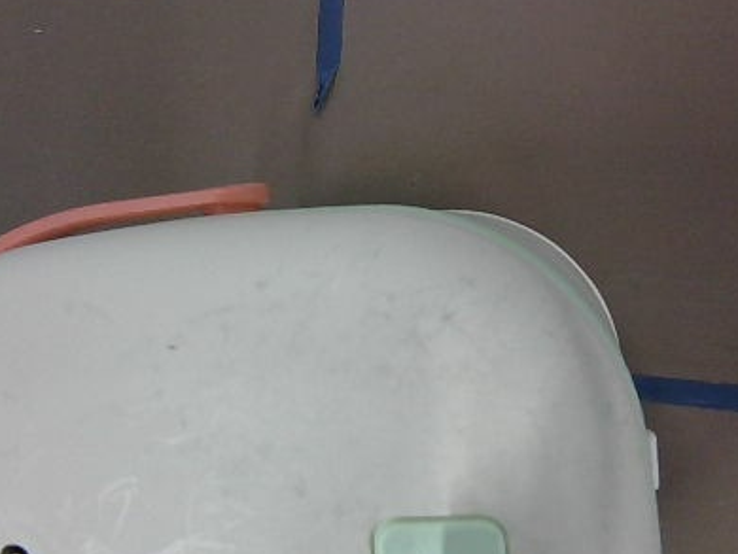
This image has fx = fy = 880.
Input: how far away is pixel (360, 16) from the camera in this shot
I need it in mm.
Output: 351 millimeters
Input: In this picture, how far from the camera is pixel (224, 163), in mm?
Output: 372 millimeters
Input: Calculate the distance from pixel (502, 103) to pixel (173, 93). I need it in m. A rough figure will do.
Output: 0.14 meters
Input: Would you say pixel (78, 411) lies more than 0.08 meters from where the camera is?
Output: yes
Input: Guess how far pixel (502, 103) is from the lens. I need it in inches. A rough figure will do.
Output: 13 inches
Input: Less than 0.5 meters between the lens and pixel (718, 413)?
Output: yes
